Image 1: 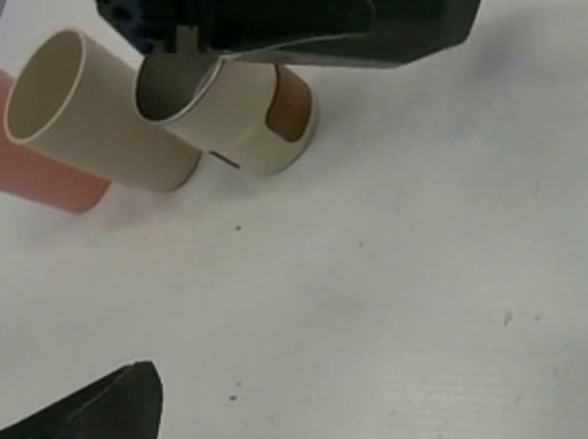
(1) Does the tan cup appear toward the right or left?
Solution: Left
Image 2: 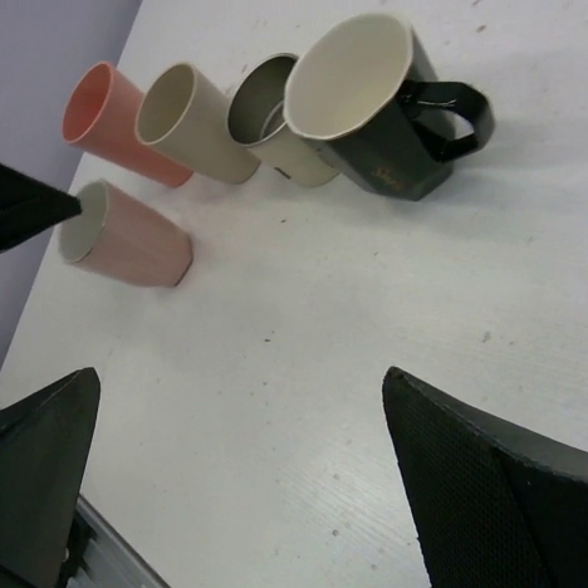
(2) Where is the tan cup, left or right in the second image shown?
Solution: Left
